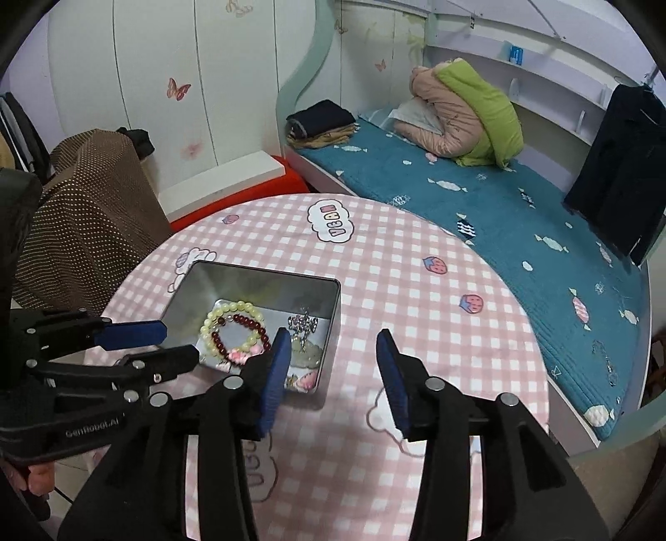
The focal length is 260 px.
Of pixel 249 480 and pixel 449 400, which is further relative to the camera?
pixel 249 480

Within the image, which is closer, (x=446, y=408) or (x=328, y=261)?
(x=446, y=408)

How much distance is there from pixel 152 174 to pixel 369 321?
52.49 inches

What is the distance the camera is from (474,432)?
0.202 feet

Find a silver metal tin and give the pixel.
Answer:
(333, 308)

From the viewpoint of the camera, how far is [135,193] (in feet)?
2.090

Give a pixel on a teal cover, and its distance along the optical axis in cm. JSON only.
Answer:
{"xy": [499, 200], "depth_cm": 88.7}

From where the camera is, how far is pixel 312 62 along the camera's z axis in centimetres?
104.9

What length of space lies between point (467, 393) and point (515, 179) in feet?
4.292

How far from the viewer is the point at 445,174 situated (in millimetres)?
1011

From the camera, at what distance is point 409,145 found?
1211 millimetres

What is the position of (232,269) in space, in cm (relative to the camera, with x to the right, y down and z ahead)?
(-8.7, -0.1, 21.3)

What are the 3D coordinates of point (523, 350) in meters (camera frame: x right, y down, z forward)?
(0.208, 0.087, 0.213)

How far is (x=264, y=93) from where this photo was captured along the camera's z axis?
1072 mm

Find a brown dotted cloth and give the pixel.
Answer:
(83,200)

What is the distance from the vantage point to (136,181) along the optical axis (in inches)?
25.88

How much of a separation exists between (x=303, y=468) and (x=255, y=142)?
1.446m

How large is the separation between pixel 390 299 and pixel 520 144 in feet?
4.337

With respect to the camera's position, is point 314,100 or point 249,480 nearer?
point 249,480

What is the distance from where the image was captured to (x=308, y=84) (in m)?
1.142
